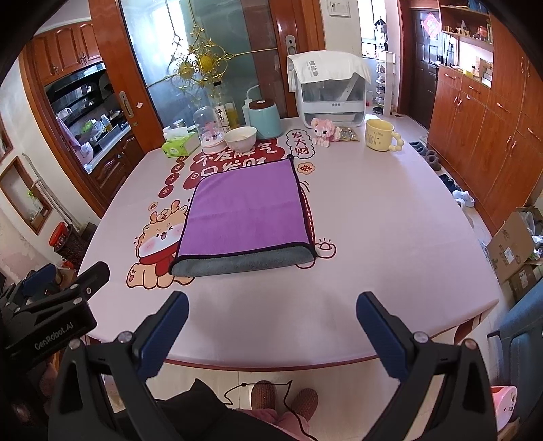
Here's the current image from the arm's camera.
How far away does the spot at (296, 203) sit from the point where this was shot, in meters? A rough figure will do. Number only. 0.46
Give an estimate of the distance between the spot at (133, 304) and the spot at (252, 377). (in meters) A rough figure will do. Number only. 0.77
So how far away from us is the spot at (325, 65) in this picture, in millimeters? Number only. 496
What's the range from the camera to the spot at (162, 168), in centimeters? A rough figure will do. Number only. 71
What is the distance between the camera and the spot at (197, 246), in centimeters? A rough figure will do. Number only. 43
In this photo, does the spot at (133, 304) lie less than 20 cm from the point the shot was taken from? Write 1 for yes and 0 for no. 0
